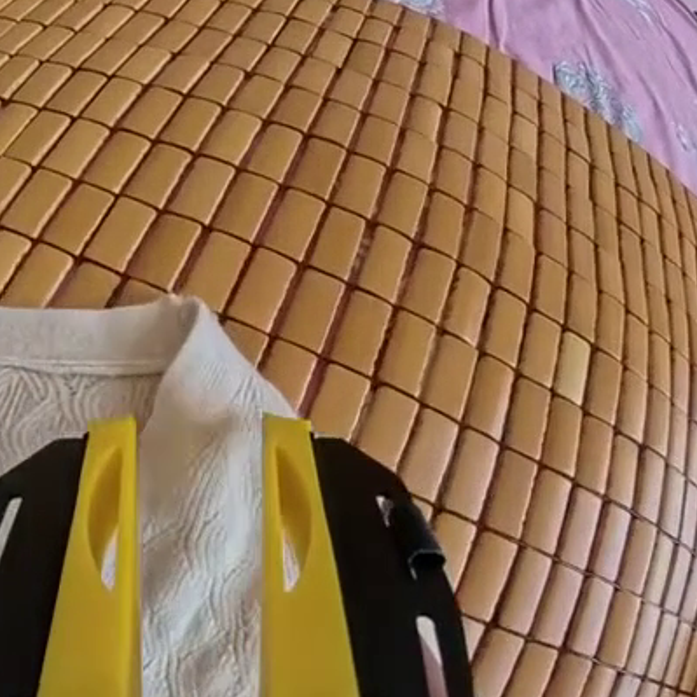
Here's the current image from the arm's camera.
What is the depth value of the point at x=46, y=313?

148 millimeters.

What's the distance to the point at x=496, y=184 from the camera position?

248 millimeters.

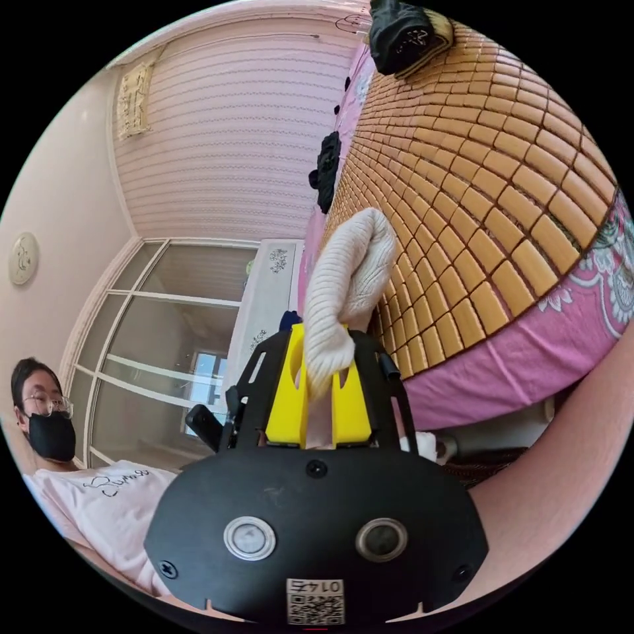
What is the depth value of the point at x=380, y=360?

87 millimeters.

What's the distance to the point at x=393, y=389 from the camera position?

74 millimeters.

